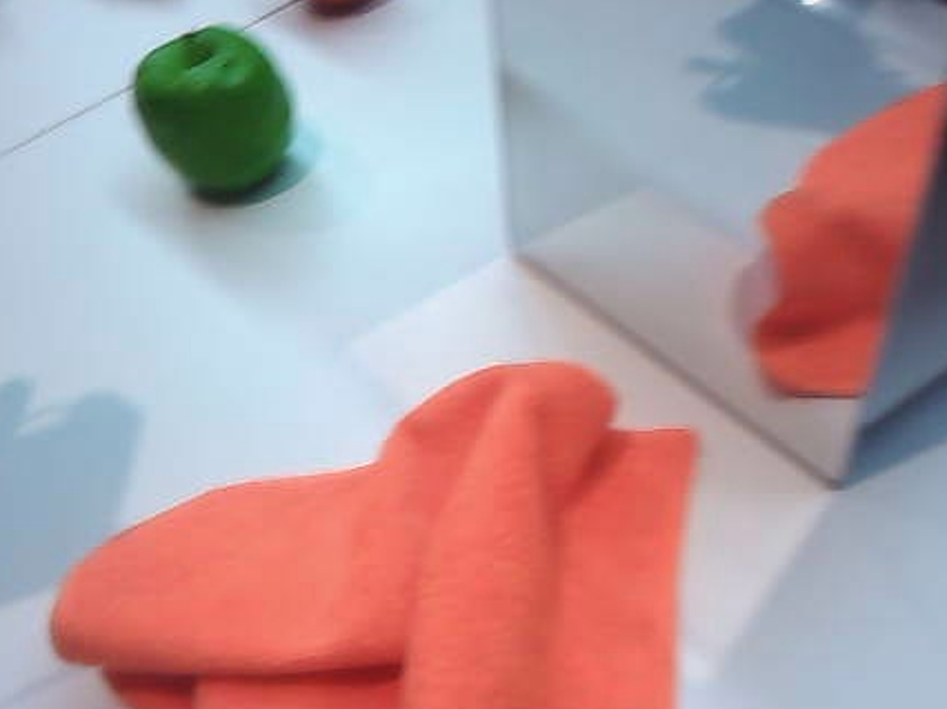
The width across the green apple works out to 7.0 cm.
From the camera's viewpoint, the closer of the cloth at (443, 612) and the green apple is the cloth.
The real-world distance between the cloth at (443, 612) and the green apple at (212, 96) is approximately 30.7 cm.
